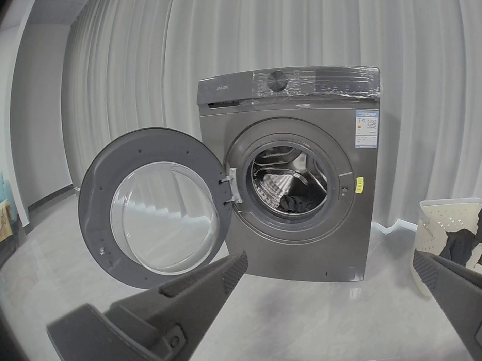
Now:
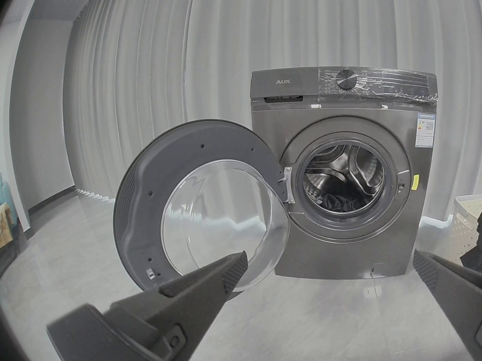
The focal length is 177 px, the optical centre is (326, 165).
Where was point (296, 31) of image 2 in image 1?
[262, 34]
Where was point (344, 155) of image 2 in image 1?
[302, 156]
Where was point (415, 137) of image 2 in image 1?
[355, 136]
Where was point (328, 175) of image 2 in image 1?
[292, 176]
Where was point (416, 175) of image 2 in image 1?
[359, 177]
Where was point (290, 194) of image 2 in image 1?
[236, 193]
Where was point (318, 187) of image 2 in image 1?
[282, 188]
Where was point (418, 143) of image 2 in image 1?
[358, 144]
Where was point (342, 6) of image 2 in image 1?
[309, 7]
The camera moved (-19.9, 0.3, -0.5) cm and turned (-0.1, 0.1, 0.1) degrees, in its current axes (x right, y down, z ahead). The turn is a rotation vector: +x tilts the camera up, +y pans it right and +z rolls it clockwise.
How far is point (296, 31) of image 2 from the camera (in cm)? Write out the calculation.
Same point in image 1: (262, 34)
Lens distortion: too large to triangulate
Estimated depth ≈ 83.3 cm
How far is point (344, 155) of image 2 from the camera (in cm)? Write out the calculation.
Same point in image 1: (302, 156)
Lens distortion: small
Corrected for the turn = (302, 156) rotated by (0.1, -0.1, -0.1) degrees = (302, 156)
Parallax in x = 302 − 344 = -42 px
Pixels from centre = 302 − 326 = -24 px
Depth = (focal length × move right − pixels from centre × move ahead) ÷ parallax = (177 × (-19.9) − (-24) × (-0.5)) ÷ (-42) = (-3522.3 − 12) ÷ (-42) = -3534.3 ÷ (-42) = 84.2 cm
